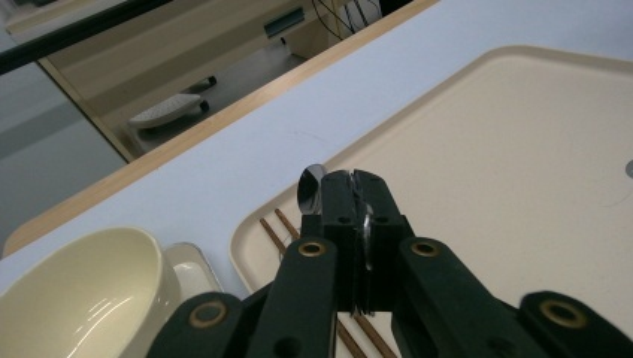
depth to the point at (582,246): 0.20 meters
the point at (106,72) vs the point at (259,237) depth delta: 0.90 meters
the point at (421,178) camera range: 0.27 meters
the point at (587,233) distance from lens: 0.20 meters
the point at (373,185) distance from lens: 0.10 meters
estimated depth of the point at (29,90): 1.03 meters
